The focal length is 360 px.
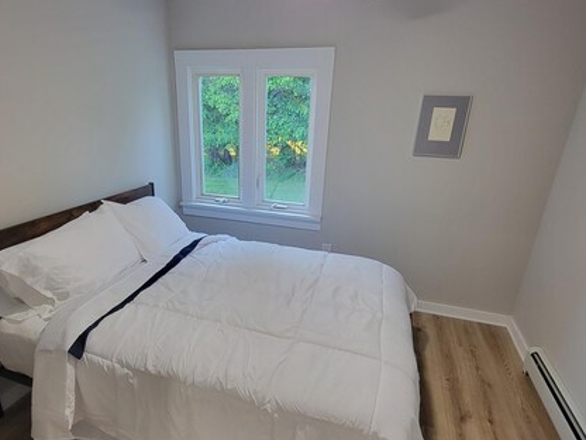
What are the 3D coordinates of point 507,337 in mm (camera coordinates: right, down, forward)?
(1600, 905, 2832)

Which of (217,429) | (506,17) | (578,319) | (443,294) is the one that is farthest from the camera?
(443,294)

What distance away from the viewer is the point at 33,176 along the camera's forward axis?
72.5 inches

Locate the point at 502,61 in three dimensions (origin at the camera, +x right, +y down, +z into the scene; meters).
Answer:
(1.33, -1.02, 2.55)

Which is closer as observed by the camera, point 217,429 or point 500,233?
point 217,429

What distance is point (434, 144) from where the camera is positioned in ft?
9.00

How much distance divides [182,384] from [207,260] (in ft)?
3.27

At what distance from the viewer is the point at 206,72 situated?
121 inches

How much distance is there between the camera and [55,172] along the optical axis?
1989 mm

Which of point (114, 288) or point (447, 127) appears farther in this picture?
point (447, 127)

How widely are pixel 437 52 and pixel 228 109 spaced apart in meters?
1.62

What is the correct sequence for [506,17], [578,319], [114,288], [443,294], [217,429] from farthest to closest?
[443,294]
[506,17]
[578,319]
[114,288]
[217,429]

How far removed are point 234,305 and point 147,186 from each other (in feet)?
5.20

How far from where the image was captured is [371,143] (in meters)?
2.86

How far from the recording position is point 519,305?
2.86 m

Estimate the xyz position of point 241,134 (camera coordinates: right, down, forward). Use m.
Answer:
(-0.47, -0.73, 3.10)

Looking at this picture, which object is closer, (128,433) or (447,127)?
(128,433)

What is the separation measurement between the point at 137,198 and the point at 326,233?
159 cm

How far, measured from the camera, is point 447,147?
2.73 meters

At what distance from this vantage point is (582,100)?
97.8 inches

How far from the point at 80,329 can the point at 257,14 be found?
2.52 metres

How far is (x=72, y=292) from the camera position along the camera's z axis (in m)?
1.65

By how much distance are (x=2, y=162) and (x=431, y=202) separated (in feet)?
9.17
